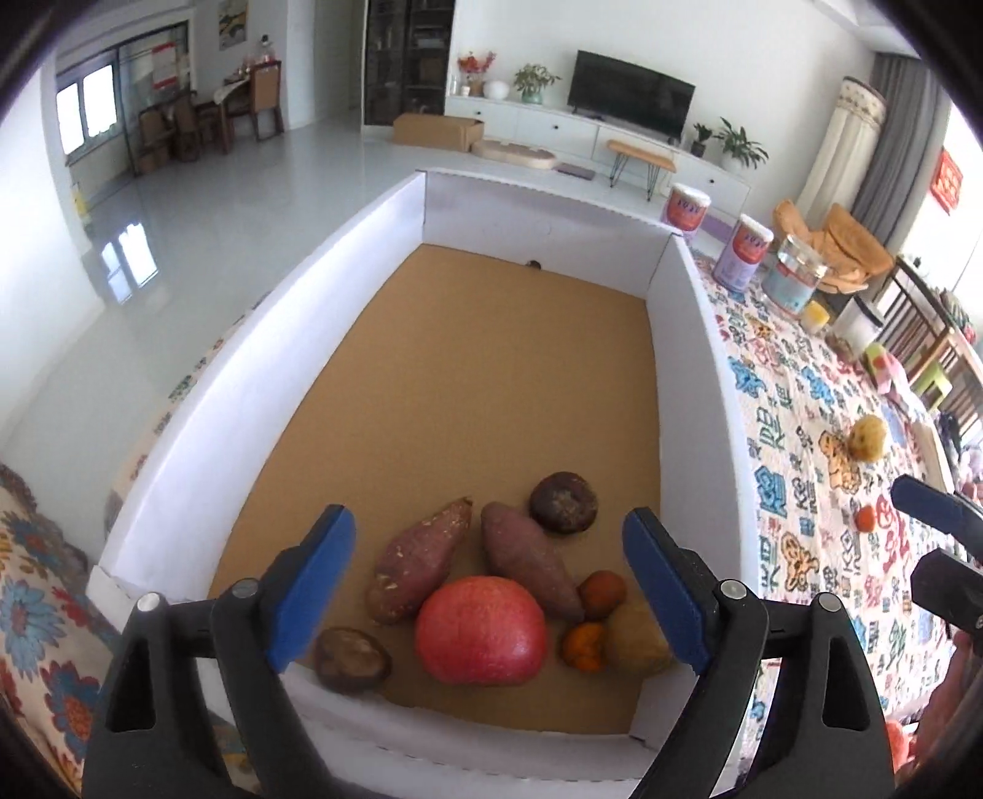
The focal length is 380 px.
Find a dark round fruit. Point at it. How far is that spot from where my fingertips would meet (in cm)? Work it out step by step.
Where the fingertips would meet: at (486, 506), depth ≈ 13.1 cm
Dark round fruit: at (563, 501), depth ≈ 22.9 cm
Ahead = object depth − fingertip depth = 22.9 − 13.1 = 9.8 cm
Right of the fingertips ≈ 4.8 cm
Down from the fingertips ≈ 2.4 cm
Straight-line distance = √(ahead² + right² + down²) = √(9.8² + 4.8² + 2.4²) = 11.2 cm
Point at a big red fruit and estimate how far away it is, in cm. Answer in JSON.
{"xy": [483, 630], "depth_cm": 14.5}
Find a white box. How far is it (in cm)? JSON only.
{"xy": [258, 381], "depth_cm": 21.0}
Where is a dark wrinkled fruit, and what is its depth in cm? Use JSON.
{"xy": [351, 658], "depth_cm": 15.6}
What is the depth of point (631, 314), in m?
0.40
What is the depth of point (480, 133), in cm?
224.3
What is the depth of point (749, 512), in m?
0.16
